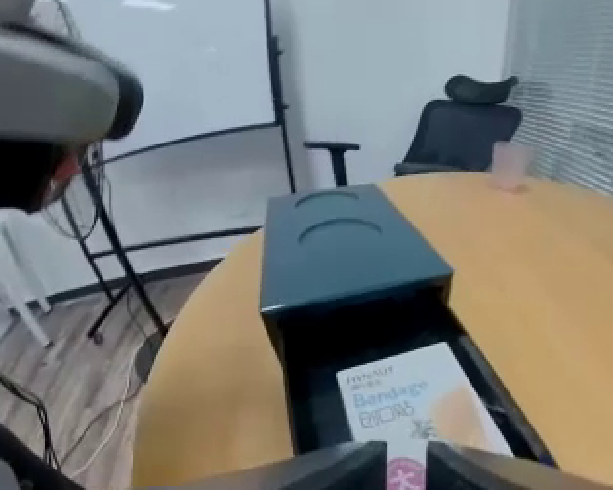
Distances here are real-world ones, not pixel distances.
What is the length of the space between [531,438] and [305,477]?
135mm

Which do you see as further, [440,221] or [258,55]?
[258,55]

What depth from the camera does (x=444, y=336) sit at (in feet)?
0.655

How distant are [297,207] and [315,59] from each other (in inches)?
50.07

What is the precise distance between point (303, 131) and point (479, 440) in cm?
154.4

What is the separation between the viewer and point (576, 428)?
122 millimetres

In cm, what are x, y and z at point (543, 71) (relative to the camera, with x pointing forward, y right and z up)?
(82.8, 82.9, 72.4)

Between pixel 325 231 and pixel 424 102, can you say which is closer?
pixel 325 231

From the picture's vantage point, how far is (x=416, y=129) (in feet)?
4.380

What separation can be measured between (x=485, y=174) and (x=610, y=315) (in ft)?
1.701

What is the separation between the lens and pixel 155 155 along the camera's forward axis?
1644 mm

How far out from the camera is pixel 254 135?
5.161ft

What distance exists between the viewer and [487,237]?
1.222ft

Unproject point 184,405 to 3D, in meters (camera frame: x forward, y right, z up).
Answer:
(0.229, -0.109, -0.127)

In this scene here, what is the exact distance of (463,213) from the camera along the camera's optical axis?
17.81 inches

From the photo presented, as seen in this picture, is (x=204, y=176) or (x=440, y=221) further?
(x=204, y=176)

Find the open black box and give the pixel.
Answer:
[305, 385]

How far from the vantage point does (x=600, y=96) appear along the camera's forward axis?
22.74 inches
